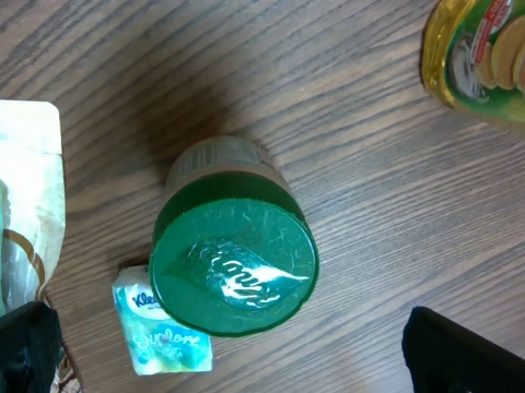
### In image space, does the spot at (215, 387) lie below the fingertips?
Yes.

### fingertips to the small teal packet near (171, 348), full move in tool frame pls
Left 0.035 m, down 0.115 m, forward 0.090 m.

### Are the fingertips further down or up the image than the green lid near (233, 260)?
Down.

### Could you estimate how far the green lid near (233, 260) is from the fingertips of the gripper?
0.038 m.

